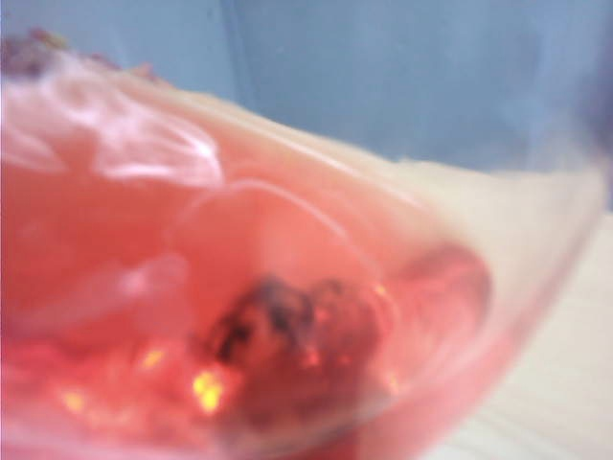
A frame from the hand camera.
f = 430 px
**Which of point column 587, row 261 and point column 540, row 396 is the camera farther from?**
point column 587, row 261

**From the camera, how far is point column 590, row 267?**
412mm

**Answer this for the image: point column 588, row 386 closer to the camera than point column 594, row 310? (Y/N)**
Y

